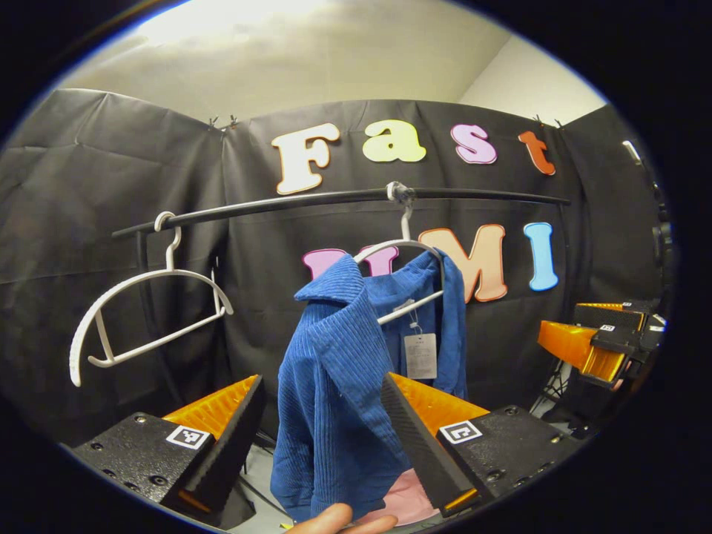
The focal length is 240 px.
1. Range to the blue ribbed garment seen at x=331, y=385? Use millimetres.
Roughly 158 mm from the viewpoint.
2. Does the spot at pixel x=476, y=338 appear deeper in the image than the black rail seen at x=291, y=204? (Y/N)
Y
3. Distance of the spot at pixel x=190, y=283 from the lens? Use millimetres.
The spot at pixel x=190, y=283 sits about 657 mm away.
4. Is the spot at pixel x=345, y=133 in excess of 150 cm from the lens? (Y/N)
N
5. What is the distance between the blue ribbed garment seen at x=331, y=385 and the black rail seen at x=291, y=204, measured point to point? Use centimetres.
It comes to 23.9 cm.
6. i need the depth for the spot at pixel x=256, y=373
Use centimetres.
It's roughly 74.9 cm from the lens.
